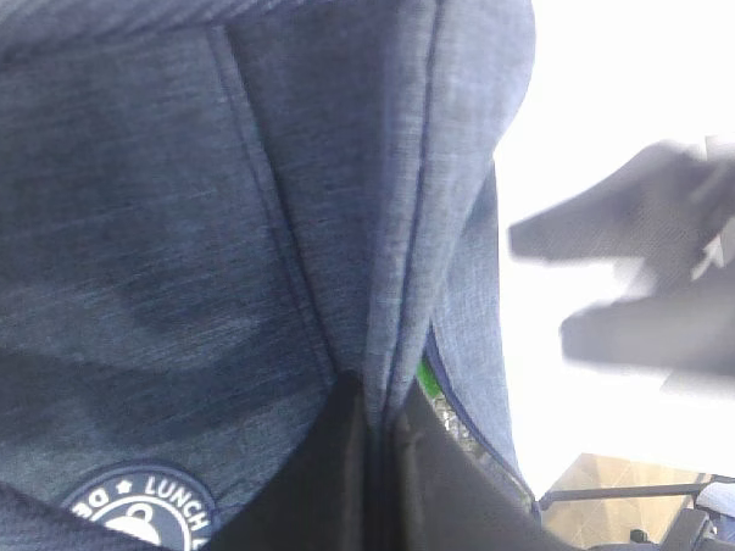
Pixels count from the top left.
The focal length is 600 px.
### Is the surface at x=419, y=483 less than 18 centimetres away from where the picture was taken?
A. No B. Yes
B. Yes

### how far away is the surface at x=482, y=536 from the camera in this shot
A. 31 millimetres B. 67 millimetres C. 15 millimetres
B. 67 millimetres

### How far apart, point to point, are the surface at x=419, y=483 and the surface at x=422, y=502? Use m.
0.005 metres.

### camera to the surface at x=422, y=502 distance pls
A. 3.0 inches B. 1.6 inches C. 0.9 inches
A. 3.0 inches

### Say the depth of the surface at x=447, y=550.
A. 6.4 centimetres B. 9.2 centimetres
A. 6.4 centimetres

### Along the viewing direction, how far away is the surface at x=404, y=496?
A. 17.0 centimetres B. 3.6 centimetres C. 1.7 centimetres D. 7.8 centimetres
D. 7.8 centimetres

